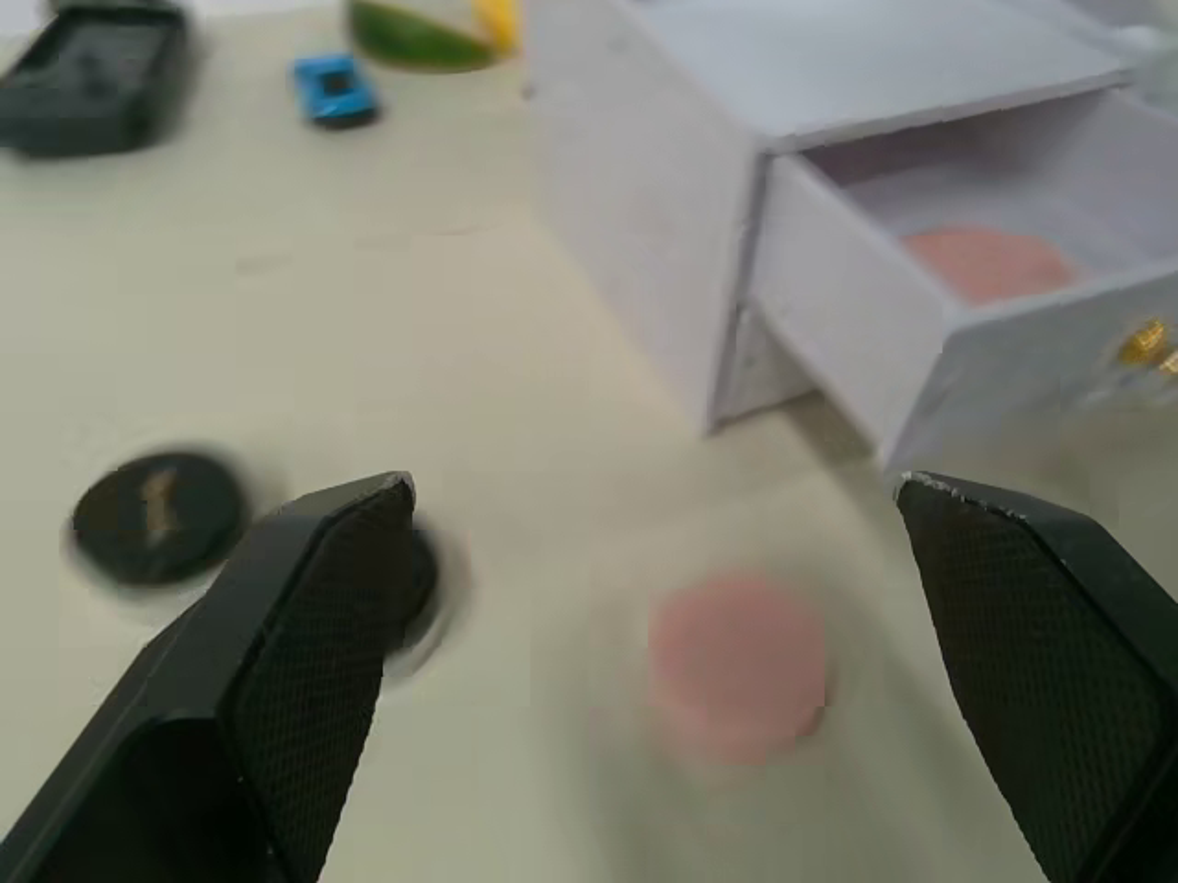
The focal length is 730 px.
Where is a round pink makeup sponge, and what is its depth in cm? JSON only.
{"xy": [739, 648], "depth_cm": 22.6}
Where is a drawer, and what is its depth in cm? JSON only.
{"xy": [930, 366], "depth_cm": 16.4}
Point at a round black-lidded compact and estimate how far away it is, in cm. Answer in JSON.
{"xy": [161, 519], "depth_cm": 23.3}
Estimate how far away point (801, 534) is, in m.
0.258
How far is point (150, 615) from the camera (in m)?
0.234
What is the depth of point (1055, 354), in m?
0.175
